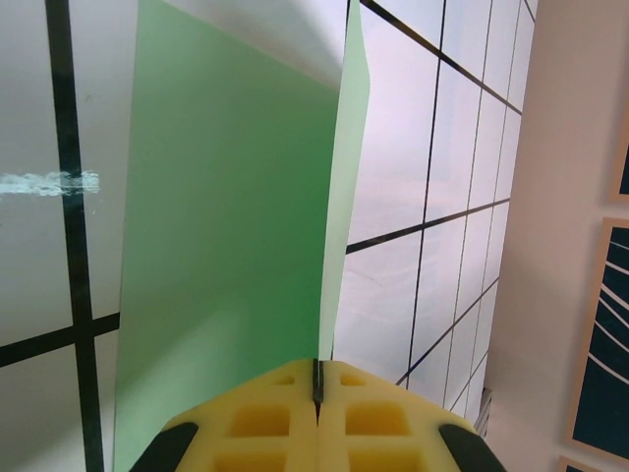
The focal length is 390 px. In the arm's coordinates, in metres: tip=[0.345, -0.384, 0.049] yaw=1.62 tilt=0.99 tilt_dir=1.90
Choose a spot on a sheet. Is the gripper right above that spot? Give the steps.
Sheet: at (226, 246)
Spot straight below the gripper: (214, 338)
Offset right in the picture ≈ 0.006 m
Offset up in the picture ≈ 0.027 m
Picture right, in the arm's axes = (cos(yaw), sin(yaw)) = (cos(1.62), sin(1.62)) = (-0.049, 0.999)
Picture up, in the arm's axes = (-sin(yaw), cos(yaw)) = (-0.999, -0.049)
Move = offset right * picture right + offset up * picture up = 0.006 * (-0.049, 0.999) + 0.027 * (-0.999, -0.049) = (-0.027, 0.005) m
Target = tip + move = (0.345, -0.384) + (-0.027, 0.005) = (0.318, -0.379) m
Distance to move = sqrt((-0.027)^2 + 0.005^2) = 0.027 m
Lined up (within 0.02 m)? 0.027 >= 0.02, so no
